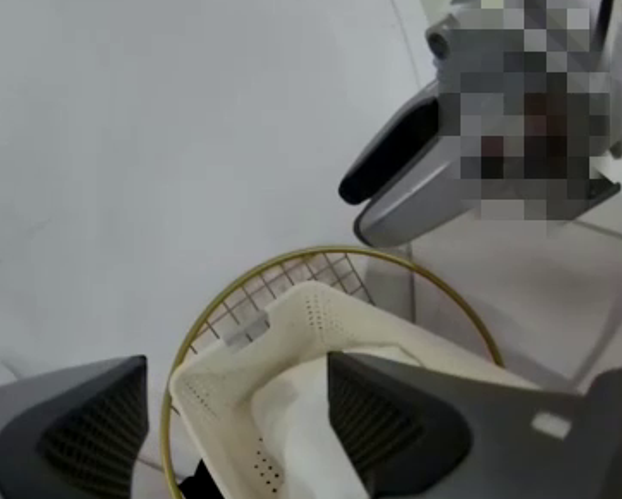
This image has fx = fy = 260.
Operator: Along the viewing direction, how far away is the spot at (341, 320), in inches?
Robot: 14.5 in.
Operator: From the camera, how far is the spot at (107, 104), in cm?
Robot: Approximately 22.7 cm.
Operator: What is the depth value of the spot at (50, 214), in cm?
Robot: About 23.0 cm.
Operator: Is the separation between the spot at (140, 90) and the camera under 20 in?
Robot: yep
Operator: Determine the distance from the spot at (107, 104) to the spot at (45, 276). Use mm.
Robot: My estimate is 268 mm.
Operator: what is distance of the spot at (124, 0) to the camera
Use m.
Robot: 0.186 m, roughly.
